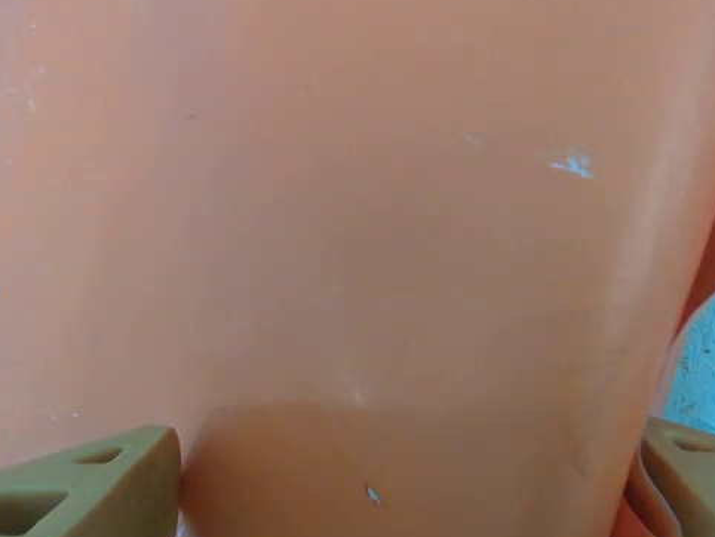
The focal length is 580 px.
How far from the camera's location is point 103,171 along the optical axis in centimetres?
11.3

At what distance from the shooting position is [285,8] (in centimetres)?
9.0

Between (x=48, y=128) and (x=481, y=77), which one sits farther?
(x=48, y=128)

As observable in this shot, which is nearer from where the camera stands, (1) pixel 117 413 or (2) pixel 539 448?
(2) pixel 539 448

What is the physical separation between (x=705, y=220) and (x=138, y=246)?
0.294 ft

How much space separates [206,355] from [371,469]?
0.109 ft

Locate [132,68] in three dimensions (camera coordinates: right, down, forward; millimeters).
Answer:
(-43, -38, 110)

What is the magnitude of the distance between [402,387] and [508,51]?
4.6 centimetres

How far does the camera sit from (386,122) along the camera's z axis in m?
0.080

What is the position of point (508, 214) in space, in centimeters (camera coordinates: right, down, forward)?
(1.9, -0.7, 7.1)

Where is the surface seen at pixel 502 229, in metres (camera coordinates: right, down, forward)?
(0.018, -0.005, 0.072)

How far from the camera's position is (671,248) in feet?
0.209

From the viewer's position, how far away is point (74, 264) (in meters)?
0.116

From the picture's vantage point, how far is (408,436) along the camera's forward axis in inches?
2.99

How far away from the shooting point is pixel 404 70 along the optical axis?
0.260 ft

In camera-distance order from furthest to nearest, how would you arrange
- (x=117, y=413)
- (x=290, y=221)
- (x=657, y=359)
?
(x=117, y=413) → (x=290, y=221) → (x=657, y=359)

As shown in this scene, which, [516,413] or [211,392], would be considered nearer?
[516,413]

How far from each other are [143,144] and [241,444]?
0.185ft

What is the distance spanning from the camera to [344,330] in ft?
0.265

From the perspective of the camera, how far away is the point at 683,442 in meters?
0.080

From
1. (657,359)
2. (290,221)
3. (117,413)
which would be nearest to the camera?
(657,359)

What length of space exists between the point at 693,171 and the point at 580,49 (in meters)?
0.020

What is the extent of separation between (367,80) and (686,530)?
0.071 metres
